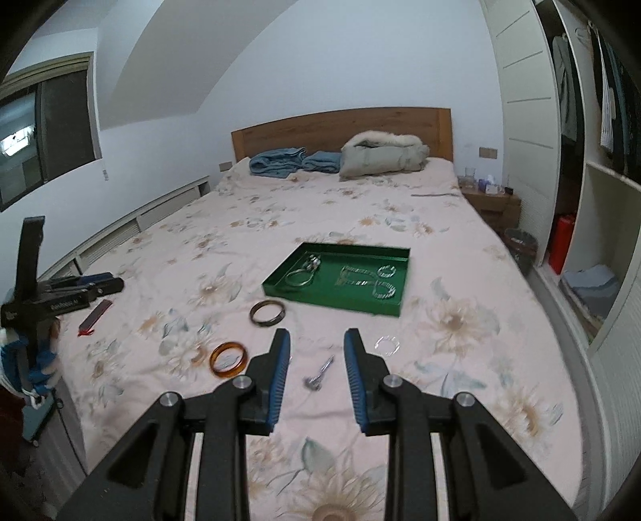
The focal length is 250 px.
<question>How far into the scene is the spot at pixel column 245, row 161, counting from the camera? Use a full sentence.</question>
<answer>Looking through the camera, the spot at pixel column 245, row 161 is about 1803 millimeters away.</answer>
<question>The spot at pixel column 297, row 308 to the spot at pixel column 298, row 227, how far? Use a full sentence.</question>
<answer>Between the spot at pixel column 297, row 308 and the spot at pixel column 298, row 227, the distance is 440 millimeters.</answer>
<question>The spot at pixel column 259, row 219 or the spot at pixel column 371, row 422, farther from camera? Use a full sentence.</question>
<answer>Of the spot at pixel column 259, row 219 and the spot at pixel column 371, row 422, the more distant from the viewpoint is the spot at pixel column 259, row 219.</answer>
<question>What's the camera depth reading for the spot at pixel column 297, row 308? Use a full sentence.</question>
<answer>The spot at pixel column 297, row 308 appears at a camera distance of 494 millimeters.</answer>
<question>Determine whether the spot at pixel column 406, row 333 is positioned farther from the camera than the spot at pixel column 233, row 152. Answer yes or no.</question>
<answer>No.</answer>
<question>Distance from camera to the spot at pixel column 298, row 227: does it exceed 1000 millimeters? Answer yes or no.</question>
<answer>No.</answer>
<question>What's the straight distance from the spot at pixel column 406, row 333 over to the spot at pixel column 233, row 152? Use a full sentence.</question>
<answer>The distance of the spot at pixel column 406, row 333 from the spot at pixel column 233, row 152 is about 2289 millimeters.</answer>
